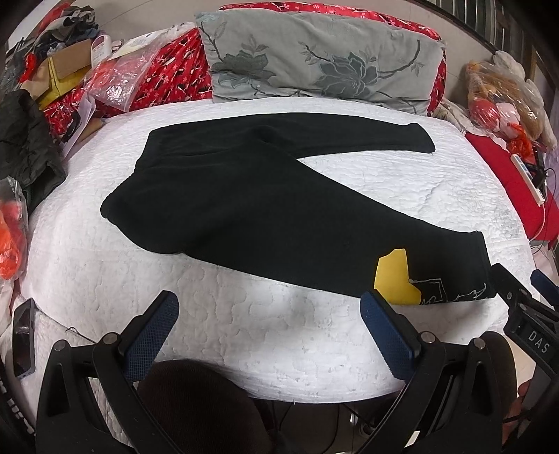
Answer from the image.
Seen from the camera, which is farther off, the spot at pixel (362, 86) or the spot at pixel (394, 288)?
The spot at pixel (362, 86).

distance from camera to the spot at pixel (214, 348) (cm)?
16.9 cm.

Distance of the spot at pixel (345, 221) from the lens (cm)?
22.5 cm.

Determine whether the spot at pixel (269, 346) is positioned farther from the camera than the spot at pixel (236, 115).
No.

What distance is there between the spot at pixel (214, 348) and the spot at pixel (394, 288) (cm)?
18.2 cm.

